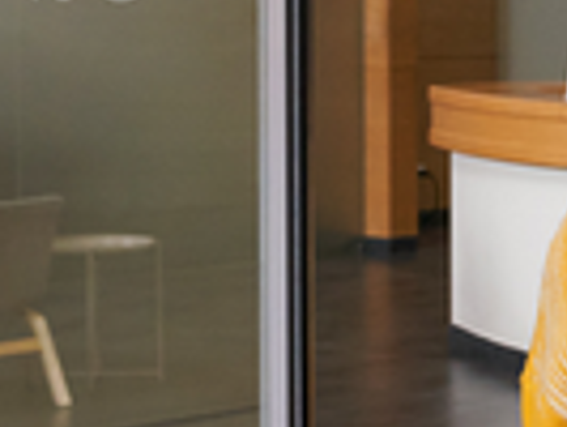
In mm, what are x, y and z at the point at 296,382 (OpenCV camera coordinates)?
(16, 179, 2346)

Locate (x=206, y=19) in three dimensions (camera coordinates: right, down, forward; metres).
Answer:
(-0.08, -0.20, 2.29)

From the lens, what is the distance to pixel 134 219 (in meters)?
2.32

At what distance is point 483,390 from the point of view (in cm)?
740

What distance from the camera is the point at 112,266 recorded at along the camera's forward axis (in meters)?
2.34

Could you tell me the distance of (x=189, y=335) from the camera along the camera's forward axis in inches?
91.4

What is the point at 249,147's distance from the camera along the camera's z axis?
2305mm

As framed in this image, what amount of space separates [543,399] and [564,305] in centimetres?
7

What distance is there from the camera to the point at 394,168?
12.3m

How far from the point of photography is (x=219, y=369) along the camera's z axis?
7.66ft

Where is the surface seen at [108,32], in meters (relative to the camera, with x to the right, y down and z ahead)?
(-0.18, -0.19, 2.29)

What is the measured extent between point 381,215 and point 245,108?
996 cm

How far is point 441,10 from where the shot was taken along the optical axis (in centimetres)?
1270

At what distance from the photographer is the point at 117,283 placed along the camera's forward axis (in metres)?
2.33
